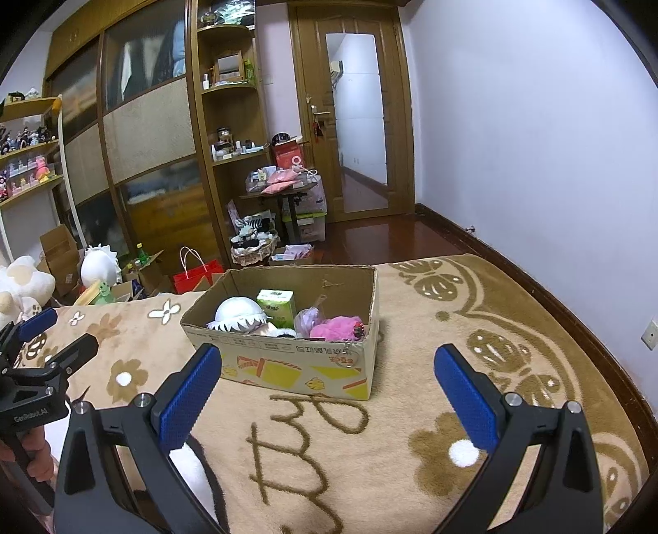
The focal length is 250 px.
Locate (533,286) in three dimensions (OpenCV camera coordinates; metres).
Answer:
(1.042, 0.072, 0.975)

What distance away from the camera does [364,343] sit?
0.23 m

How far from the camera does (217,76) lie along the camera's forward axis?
42.34 inches

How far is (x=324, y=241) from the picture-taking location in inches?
71.98

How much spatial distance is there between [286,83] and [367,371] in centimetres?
199.8

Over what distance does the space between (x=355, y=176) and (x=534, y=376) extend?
6.616 feet

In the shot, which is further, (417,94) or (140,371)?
(417,94)

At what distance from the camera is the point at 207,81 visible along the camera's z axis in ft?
3.19

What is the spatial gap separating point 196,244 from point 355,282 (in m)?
1.42

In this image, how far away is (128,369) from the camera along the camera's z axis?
346mm

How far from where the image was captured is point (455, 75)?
1100mm

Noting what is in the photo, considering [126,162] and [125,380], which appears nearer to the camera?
[125,380]

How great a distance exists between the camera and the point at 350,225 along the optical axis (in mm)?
2069

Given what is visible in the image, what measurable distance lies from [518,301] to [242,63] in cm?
174.8

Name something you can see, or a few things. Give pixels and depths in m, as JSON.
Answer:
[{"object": "white-haired plush doll", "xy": [241, 314], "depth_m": 0.296}, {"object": "pale purple pouch", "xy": [306, 318], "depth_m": 0.307}, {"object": "green carton", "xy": [276, 303], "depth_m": 0.360}, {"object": "cardboard box", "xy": [288, 366], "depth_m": 0.273}]

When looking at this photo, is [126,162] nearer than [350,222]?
Yes

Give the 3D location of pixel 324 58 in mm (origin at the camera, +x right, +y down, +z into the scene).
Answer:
(-27, -1644, 1429)

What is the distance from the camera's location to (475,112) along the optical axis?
108.6 cm
